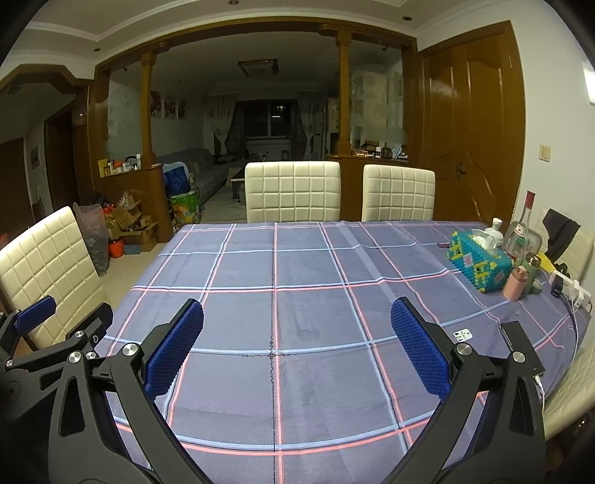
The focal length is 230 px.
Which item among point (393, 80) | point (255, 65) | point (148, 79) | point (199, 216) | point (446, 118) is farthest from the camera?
point (255, 65)

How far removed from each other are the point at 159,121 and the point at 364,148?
3.52 m

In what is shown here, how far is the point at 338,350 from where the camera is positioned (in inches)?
13.38

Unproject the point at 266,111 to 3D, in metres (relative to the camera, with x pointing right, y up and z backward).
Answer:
(-0.728, 3.032, -4.826)

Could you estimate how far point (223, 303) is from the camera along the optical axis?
0.44 m

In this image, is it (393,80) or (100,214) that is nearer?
(100,214)

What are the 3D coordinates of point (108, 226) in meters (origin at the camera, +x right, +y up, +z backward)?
(-2.033, 0.130, -1.859)

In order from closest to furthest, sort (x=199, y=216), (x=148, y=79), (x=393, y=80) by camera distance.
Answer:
(x=148, y=79)
(x=393, y=80)
(x=199, y=216)

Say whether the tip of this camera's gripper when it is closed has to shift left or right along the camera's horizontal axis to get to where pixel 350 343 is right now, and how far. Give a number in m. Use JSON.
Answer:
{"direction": "right", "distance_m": 0.089}

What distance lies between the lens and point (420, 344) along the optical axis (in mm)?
84

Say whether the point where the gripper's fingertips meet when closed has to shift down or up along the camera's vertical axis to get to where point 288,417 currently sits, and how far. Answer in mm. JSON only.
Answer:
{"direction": "down", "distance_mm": 196}

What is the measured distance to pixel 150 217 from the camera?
2.17m

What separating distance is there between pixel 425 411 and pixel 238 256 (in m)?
0.55

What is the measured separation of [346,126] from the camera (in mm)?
2015

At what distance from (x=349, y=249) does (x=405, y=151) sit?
2119 mm

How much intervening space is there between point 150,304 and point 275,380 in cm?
31.7

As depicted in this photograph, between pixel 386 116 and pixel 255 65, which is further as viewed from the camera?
pixel 255 65

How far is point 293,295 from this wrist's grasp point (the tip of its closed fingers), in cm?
35.1

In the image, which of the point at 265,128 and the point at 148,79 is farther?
the point at 265,128

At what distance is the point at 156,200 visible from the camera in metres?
2.14

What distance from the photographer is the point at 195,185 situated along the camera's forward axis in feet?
10.72

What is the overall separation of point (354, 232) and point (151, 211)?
90.84 inches

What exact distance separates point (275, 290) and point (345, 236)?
0.34 metres

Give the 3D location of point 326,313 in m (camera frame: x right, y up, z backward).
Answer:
(0.056, -0.142, -0.420)

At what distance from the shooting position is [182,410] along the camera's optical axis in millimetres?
221

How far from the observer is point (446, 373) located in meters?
0.06

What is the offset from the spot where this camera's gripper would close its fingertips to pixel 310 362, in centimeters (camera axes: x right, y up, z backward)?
(1.9, -15.5, -19.0)
